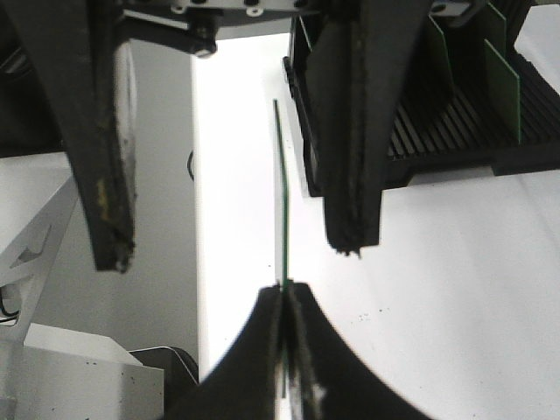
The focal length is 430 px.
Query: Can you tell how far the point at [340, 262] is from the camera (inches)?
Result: About 14.4 inches from the camera.
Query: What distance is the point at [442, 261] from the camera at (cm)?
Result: About 36.6 centimetres from the camera.
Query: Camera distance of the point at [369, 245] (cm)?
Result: Looks like 11.4 centimetres.
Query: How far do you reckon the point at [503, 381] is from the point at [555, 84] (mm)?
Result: They're about 351 millimetres apart.
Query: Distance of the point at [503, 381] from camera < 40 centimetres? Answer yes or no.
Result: yes
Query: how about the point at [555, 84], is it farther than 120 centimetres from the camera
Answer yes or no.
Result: no
